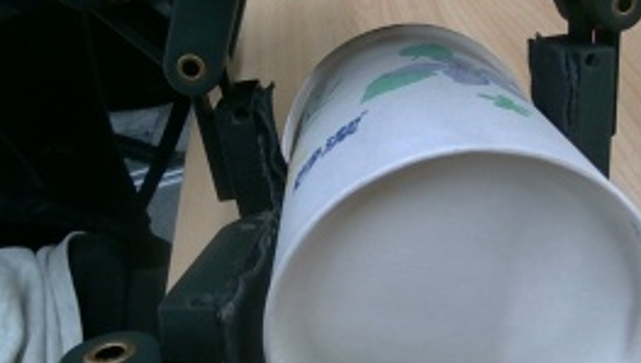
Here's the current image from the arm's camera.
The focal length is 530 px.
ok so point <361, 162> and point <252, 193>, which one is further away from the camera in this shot Point <252, 193>, it's more distant.
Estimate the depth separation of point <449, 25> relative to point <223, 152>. Around 22.4 centimetres deeper.
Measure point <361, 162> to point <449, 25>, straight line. Around 29.8 centimetres.
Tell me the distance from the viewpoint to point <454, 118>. 6.7 centimetres.
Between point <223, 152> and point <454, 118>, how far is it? 5.9 centimetres
